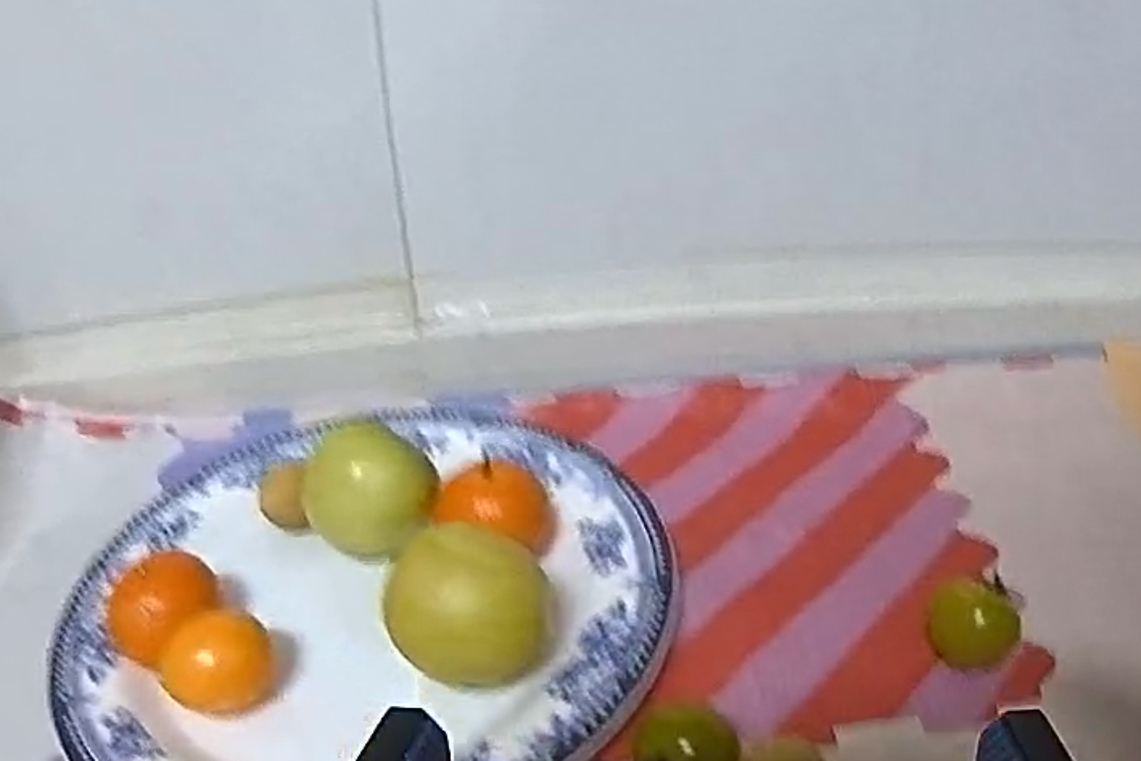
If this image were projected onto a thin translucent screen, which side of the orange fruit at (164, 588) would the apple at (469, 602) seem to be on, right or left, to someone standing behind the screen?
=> left
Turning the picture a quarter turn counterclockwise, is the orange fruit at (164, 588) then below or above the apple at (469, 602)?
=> below
